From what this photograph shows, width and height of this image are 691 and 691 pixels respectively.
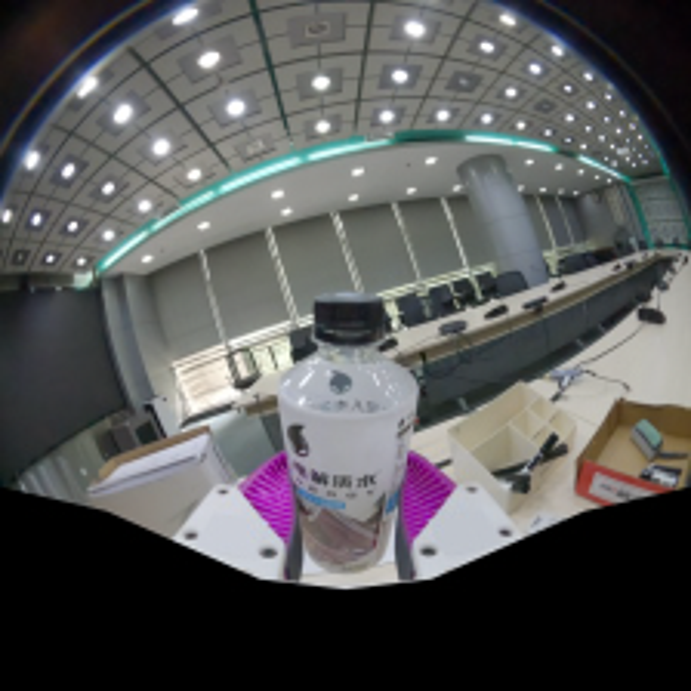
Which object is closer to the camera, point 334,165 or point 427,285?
point 334,165

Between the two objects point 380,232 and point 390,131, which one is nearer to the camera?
point 390,131

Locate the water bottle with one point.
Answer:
(343, 433)

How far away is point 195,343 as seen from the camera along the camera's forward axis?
4.679 meters

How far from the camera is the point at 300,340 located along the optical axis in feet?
14.449

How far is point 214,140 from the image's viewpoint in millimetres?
1717

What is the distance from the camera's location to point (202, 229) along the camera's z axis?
142.16 inches

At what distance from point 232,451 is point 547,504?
3130 mm

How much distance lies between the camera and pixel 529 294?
7.356 ft

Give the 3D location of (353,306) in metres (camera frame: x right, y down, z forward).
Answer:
(0.002, -0.012, 0.090)

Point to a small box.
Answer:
[643, 455]

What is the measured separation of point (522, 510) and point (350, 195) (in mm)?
5118

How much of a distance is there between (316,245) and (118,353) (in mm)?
4197

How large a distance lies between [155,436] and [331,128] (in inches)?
185.50

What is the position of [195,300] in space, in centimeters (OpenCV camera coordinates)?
(-295.6, -84.5, 463.1)

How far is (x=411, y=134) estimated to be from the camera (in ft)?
8.938

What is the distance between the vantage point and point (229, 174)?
253.7 centimetres

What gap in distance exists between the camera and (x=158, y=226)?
2.821 metres

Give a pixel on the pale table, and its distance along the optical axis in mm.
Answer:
(572, 402), 483 mm
